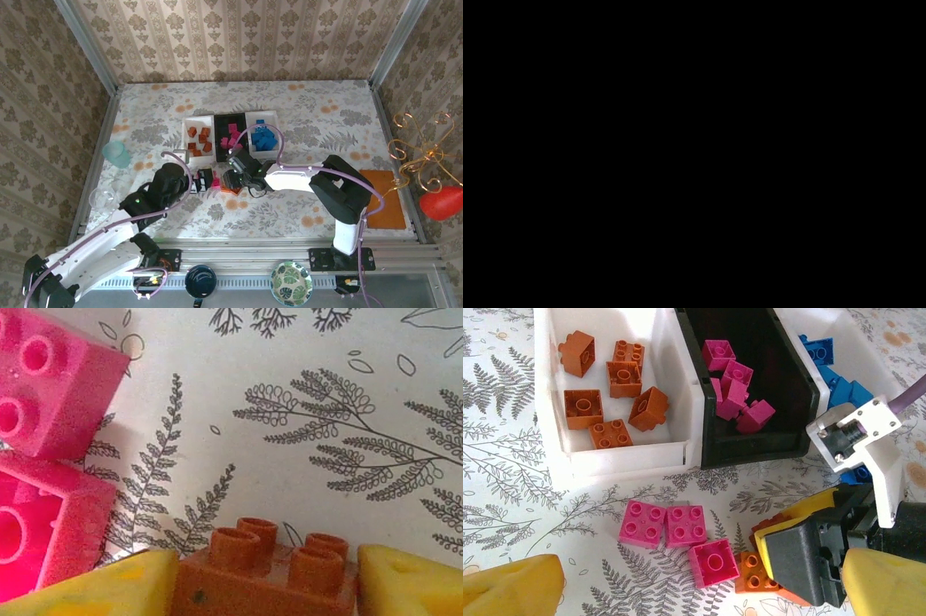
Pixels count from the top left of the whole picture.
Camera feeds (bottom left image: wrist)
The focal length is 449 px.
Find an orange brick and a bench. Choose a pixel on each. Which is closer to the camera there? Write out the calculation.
Orange brick: pixel (262, 584), depth ≈ 7.8 cm
Bench: pixel (442, 413), depth ≈ 10.0 cm
Comparison: 7.8 < 10.0
Closer: orange brick
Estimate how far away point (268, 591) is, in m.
0.077
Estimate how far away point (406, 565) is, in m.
0.081
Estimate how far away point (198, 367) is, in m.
0.117
